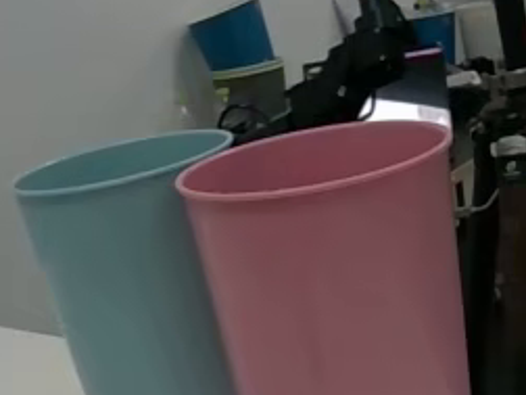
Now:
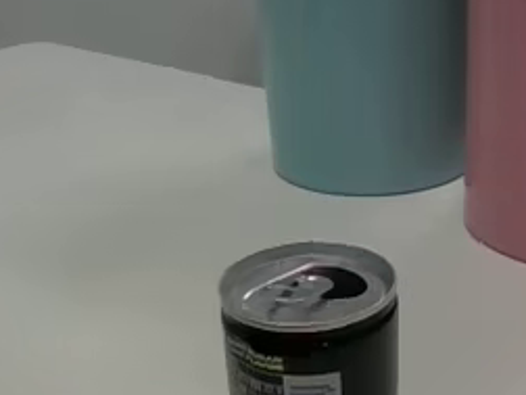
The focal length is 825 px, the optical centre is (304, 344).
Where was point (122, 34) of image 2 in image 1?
out of view
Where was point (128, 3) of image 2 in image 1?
[0, 228]
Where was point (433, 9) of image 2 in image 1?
[200, 311]
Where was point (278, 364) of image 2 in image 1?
out of view
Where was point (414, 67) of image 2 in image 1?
[195, 359]
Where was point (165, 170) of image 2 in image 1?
out of view
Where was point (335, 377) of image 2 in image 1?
out of view
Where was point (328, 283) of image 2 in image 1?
out of view
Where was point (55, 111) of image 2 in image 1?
out of view
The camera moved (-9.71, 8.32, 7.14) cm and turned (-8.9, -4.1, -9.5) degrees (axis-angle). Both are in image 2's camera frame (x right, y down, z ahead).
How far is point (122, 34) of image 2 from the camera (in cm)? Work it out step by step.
Match in image 1: out of view, so can't triangulate
Estimated depth: about 169.2 cm
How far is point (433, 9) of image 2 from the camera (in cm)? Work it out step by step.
Match in image 1: (200, 311)
Lens distortion: small
Without the rotation = (200, 311) rotated by (8.9, 4.1, 9.5) degrees = (276, 170)
Shift in y = 170 - 9 = 161 px
Pixels from centre = 170 - 344 = -174 px
Depth = (focal length * move down - pixels from centre * move ahead) / shift = (825 * 8.32 - (-174) * 7.14) / 161 = (6864 - (-1242.36)) / 161 = 8106.36 / 161 = 50.4 cm
